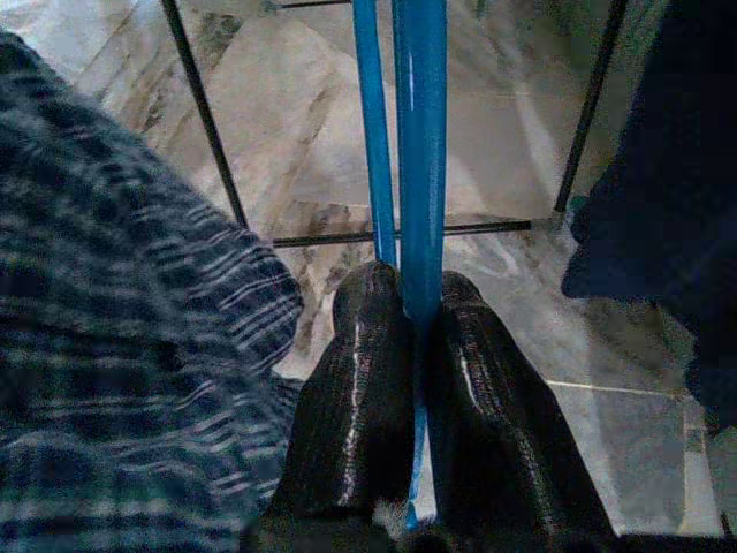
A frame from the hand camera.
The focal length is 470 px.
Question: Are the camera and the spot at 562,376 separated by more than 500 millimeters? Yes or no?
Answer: yes

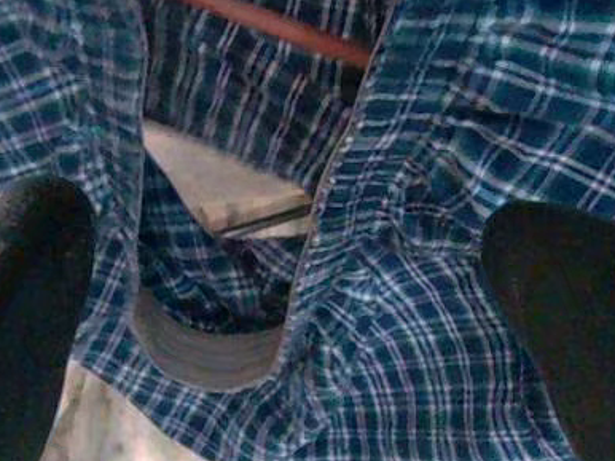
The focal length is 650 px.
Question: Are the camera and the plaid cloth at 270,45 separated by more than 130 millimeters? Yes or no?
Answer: yes

